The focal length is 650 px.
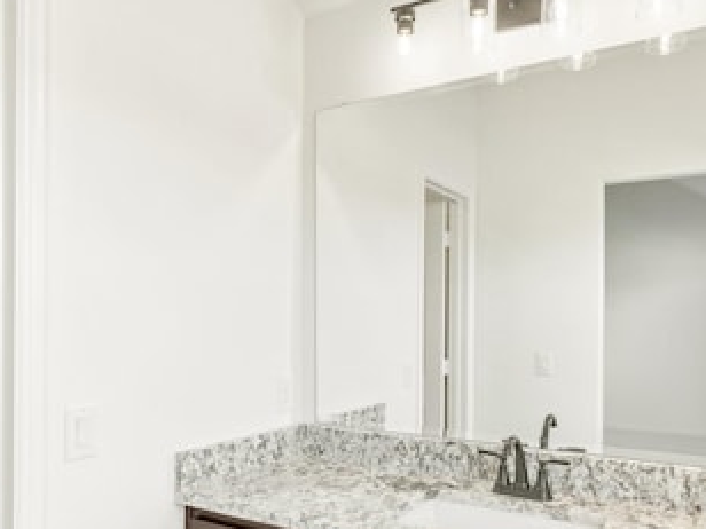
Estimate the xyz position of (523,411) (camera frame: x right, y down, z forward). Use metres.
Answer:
(0.51, 0.44, 1.94)

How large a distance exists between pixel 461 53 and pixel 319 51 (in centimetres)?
54

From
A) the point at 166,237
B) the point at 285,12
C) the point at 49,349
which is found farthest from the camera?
the point at 285,12

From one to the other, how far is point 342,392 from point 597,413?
32.4 inches

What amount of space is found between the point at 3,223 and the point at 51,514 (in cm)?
67

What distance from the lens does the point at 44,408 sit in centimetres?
145

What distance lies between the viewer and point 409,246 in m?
2.20

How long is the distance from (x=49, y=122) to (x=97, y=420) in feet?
2.34

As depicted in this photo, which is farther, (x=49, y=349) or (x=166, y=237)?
(x=166, y=237)

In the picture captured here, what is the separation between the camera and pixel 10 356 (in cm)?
143

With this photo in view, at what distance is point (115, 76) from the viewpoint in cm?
168

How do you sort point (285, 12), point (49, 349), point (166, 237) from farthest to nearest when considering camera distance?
1. point (285, 12)
2. point (166, 237)
3. point (49, 349)

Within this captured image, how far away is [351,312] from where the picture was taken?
2.25 m

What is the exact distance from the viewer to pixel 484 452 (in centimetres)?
192

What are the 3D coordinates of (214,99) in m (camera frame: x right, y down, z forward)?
(-0.42, -0.49, 1.98)

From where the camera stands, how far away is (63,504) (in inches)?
58.5

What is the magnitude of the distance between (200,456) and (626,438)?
3.90 feet

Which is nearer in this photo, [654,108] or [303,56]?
[654,108]

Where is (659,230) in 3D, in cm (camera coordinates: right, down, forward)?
(84, -9, 182)

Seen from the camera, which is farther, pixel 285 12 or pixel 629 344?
pixel 285 12

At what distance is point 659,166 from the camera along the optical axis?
1820 mm

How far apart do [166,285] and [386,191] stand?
838 millimetres

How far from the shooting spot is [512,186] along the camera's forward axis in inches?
80.8
